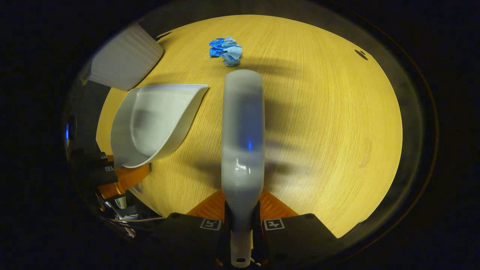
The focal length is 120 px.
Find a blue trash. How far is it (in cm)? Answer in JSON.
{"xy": [226, 50], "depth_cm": 14.3}
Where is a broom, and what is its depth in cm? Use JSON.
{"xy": [242, 131], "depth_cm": 9.4}
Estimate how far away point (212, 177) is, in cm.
15.5
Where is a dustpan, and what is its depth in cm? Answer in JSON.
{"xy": [157, 120], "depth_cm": 16.9}
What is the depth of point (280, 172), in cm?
13.9
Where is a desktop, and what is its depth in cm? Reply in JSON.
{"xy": [330, 124], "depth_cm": 13.0}
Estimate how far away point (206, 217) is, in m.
0.072
